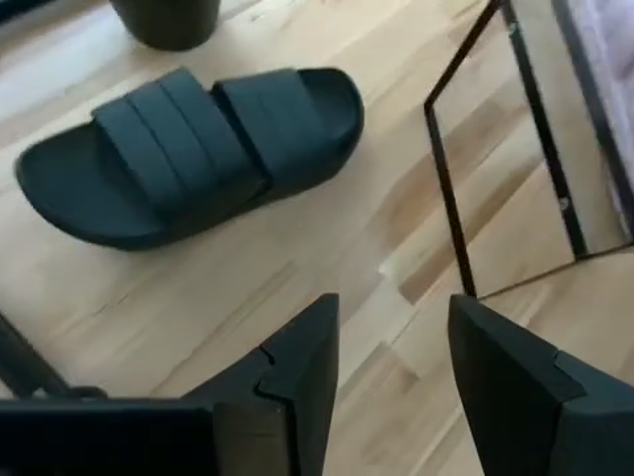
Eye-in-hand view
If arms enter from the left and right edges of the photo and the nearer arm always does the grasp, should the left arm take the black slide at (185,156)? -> Yes
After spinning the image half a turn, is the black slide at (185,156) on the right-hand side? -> Yes
